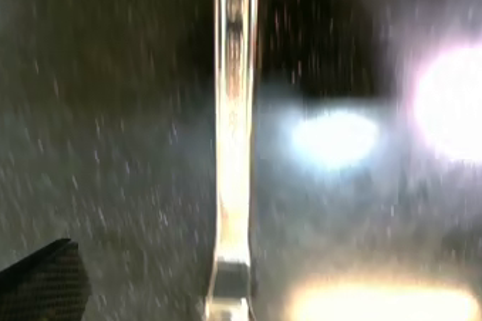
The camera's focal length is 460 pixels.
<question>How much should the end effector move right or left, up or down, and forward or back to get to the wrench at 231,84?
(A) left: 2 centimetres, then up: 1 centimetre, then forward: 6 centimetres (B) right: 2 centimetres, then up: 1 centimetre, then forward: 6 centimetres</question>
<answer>A</answer>
